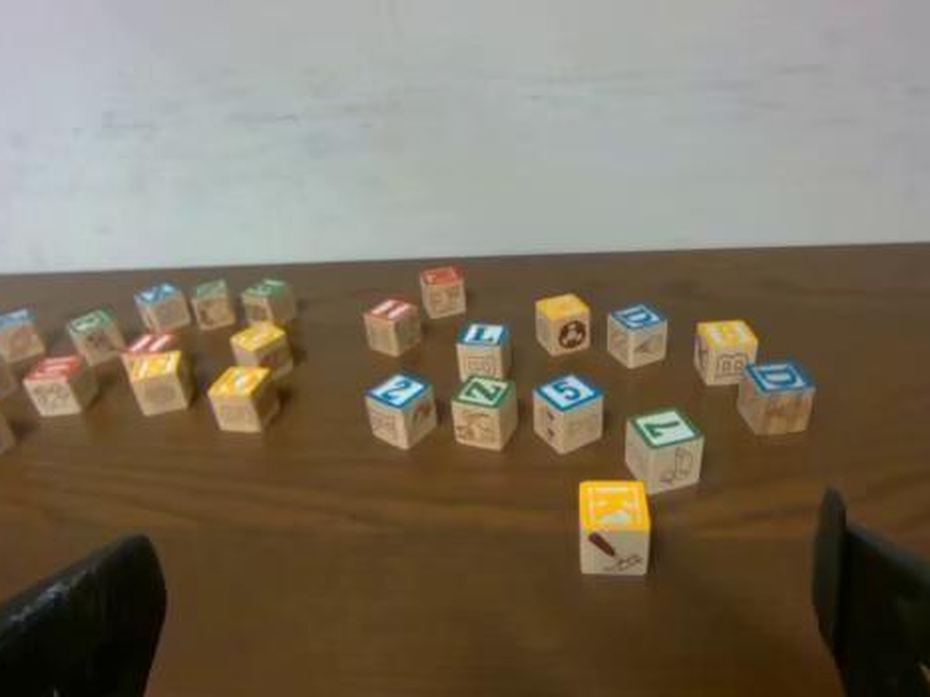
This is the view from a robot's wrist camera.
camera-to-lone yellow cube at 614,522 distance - 283 mm
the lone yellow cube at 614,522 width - 30 mm
